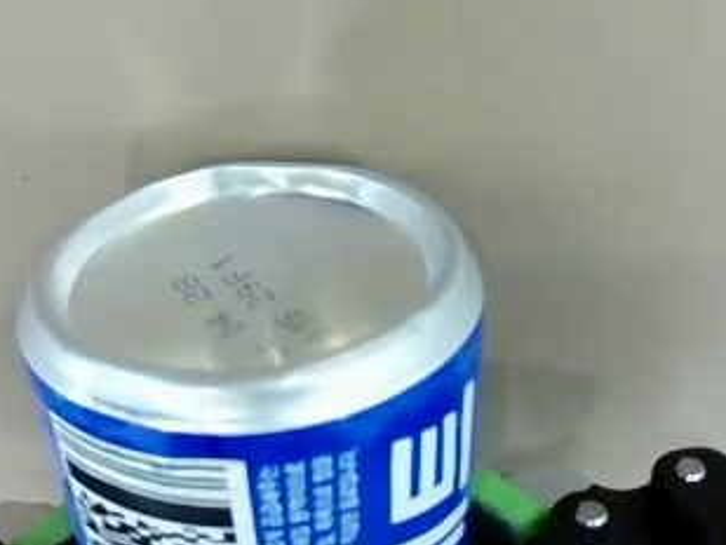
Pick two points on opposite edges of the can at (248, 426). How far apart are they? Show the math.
Real size ≈ 4.8 cm
Endpoints: (49, 433), (471, 419)
Size in the image = √((471 - 49)² + (433 - 419)²) = 422 px
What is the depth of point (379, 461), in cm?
8.5
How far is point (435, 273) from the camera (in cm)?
9.1
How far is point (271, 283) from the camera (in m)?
0.094
